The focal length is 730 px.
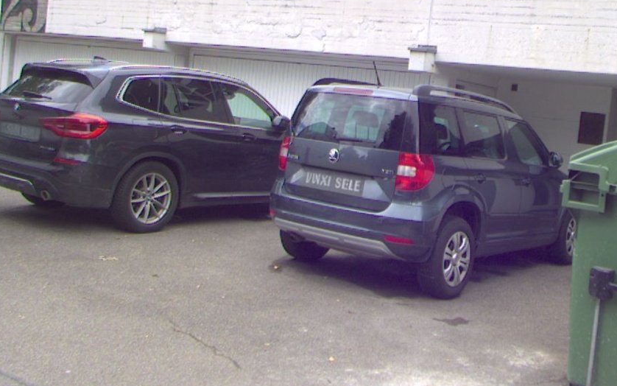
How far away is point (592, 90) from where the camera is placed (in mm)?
10557

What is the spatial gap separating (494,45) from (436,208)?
4325 millimetres

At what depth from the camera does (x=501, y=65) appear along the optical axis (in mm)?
9088

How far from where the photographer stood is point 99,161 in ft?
23.2

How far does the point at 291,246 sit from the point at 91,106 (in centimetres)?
228

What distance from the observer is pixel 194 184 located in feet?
25.9

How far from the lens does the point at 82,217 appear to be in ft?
27.0

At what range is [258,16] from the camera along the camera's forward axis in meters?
11.6

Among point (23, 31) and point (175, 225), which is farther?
point (23, 31)

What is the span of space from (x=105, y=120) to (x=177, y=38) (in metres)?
5.97

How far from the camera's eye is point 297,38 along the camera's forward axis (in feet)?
36.6

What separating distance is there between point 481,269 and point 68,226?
4133 millimetres

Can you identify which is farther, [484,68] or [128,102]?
[484,68]

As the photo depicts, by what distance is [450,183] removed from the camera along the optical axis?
576 cm

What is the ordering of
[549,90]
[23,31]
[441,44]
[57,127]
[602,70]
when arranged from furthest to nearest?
[23,31], [549,90], [441,44], [602,70], [57,127]

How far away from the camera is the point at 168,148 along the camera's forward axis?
752cm

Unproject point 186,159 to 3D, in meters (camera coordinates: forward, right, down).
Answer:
(7.76, -1.24, -0.35)

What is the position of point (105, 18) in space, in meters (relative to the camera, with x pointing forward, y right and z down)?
(13.92, -3.73, -3.14)

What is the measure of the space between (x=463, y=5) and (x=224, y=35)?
14.3ft

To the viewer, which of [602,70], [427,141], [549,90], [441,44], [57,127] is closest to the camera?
[427,141]

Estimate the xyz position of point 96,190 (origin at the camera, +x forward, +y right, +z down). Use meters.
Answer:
(7.07, -1.94, -0.04)

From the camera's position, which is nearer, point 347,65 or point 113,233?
point 113,233

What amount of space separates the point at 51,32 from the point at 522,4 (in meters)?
9.83
